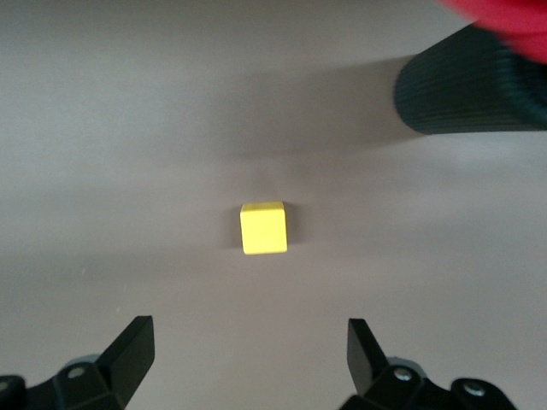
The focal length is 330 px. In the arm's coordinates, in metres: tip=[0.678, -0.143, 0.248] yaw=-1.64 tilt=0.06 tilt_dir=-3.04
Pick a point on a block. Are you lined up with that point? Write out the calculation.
Block: at (263, 227)
Spot straight below the gripper: (262, 227)
Offset right in the picture ~ 0.001 m
Offset up in the picture ~ 0.000 m
Picture right, in the arm's axes = (cos(yaw), sin(yaw)) = (cos(-1.64), sin(-1.64)) = (-0.069, -0.998)
Picture up, in the arm's axes = (-sin(yaw), cos(yaw)) = (0.998, -0.069)
Move = offset right * picture right + offset up * picture up = 0.001 * (-0.069, -0.998) + 0.000 * (0.998, -0.069) = (0.000, -0.001) m
Target = tip + move = (0.678, -0.143) + (0.000, -0.001) = (0.678, -0.144) m
Distance to move = sqrt(0.000**2 + (-0.001)**2) = 0.001 m
Lined up (within 0.02 m)? 0.001 < 0.02, so yes
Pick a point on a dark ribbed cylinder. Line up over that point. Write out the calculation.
Dark ribbed cylinder: at (466, 85)
Spot straight below the gripper: (262, 227)
Offset right in the picture ~ 0.161 m
Offset up in the picture ~ 0.132 m
Picture right, in the arm's axes = (cos(yaw), sin(yaw)) = (cos(-1.64), sin(-1.64)) = (-0.069, -0.998)
Picture up, in the arm's axes = (-sin(yaw), cos(yaw)) = (0.998, -0.069)
Move = offset right * picture right + offset up * picture up = 0.161 * (-0.069, -0.998) + 0.132 * (0.998, -0.069) = (0.121, -0.170) m
Target = tip + move = (0.678, -0.143) + (0.121, -0.170) = (0.799, -0.313) m
Distance to move = sqrt(0.121**2 + (-0.170)**2) = 0.209 m
Lined up to begin with (within 0.02 m)? 0.209 >= 0.02, so no
